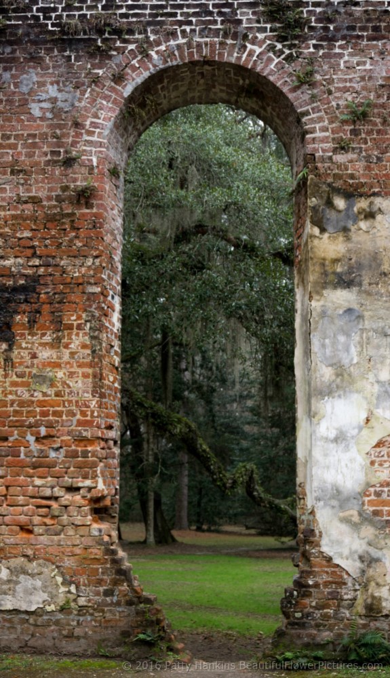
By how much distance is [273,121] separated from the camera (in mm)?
6930

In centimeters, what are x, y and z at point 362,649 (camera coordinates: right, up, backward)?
(128, -237, -538)

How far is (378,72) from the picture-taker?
6156 mm

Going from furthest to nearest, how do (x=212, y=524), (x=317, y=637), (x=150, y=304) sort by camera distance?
1. (x=212, y=524)
2. (x=150, y=304)
3. (x=317, y=637)

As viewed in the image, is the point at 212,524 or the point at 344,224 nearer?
the point at 344,224

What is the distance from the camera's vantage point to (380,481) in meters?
5.70

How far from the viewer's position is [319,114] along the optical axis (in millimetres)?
6125

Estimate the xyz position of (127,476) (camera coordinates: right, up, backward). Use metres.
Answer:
(-2.03, -4.10, -21.05)

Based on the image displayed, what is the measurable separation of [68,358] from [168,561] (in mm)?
10423

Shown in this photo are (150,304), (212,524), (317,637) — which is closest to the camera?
(317,637)

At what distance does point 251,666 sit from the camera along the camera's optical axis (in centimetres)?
557

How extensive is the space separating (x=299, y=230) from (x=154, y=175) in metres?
7.01

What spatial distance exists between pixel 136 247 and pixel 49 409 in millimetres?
7783

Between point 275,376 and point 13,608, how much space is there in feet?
33.0

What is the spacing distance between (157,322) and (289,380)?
4016 mm

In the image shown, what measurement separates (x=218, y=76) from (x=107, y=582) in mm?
4596

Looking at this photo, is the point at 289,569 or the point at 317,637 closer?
the point at 317,637

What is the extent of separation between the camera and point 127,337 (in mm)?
15750

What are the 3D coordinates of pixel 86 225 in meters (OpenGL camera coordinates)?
(-0.93, 0.98, -6.06)

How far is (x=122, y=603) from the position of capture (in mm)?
5594

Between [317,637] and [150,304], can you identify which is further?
[150,304]

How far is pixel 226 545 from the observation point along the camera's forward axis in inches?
787

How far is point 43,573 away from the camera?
5621 mm
